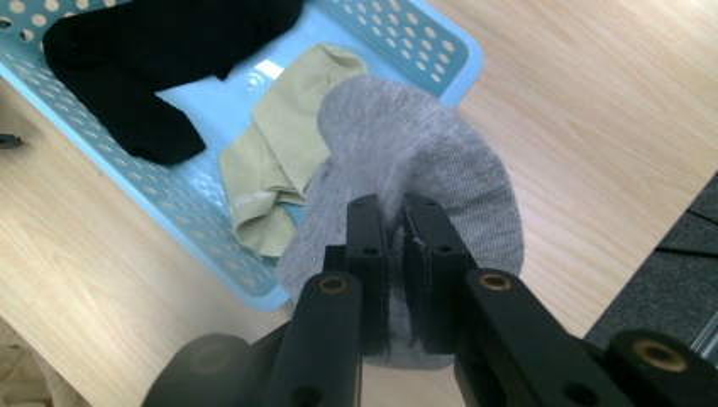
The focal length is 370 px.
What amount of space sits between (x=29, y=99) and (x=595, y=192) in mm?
411

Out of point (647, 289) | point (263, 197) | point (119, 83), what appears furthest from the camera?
point (647, 289)

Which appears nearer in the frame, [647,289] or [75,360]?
[75,360]

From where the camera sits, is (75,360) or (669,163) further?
(75,360)

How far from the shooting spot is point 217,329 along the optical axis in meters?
0.31

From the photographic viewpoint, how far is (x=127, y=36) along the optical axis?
1.037 ft

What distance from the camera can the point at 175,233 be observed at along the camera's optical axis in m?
0.23

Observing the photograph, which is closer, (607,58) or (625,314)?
(607,58)

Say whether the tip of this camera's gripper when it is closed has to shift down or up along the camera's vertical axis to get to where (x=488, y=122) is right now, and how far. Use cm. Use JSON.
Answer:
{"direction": "up", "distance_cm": 7.2}

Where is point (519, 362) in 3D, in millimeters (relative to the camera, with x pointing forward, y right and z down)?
(50, 22, 22)

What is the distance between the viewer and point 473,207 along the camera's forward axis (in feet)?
0.40

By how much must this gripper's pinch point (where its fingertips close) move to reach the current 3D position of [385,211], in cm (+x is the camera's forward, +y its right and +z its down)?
(0.1, -0.1, -0.4)

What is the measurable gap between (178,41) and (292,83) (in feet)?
0.35

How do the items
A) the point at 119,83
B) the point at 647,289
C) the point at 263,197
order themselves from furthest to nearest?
the point at 647,289, the point at 119,83, the point at 263,197

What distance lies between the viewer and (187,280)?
310 millimetres

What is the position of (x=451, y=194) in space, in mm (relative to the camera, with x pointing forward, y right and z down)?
(123, 31, -3)

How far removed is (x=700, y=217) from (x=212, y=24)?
3.707ft

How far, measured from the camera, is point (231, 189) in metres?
0.28

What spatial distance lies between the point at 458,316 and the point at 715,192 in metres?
1.17

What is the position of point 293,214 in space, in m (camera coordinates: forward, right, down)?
(0.301, -0.053, 0.009)

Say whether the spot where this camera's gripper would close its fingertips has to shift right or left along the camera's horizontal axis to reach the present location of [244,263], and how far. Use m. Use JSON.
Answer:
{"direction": "left", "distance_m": 0.088}

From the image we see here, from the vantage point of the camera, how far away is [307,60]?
30.8 cm

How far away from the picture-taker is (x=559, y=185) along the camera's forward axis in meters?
0.29

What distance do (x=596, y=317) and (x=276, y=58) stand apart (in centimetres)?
33.3

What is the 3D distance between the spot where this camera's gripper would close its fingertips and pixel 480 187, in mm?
34

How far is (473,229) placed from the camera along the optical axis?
4.89 inches

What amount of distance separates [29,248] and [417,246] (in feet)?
1.27
